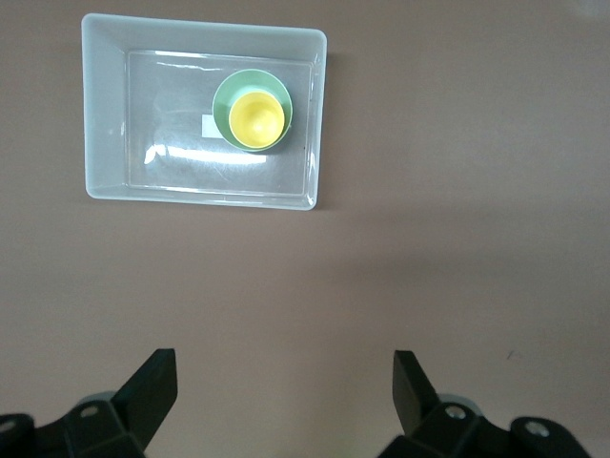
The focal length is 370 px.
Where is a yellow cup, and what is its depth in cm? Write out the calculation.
Pixel: (257, 119)
Edge pixels: (256, 91), (256, 148)
Span in the image = 148 - 91 = 57 px
Actual span: about 8.4 cm
Depth = focal length * actual span / span in the image = 370 * 8.4 / 57 = 54.5 cm
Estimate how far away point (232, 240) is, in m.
0.624
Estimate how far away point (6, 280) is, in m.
0.620
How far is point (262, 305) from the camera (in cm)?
64.2
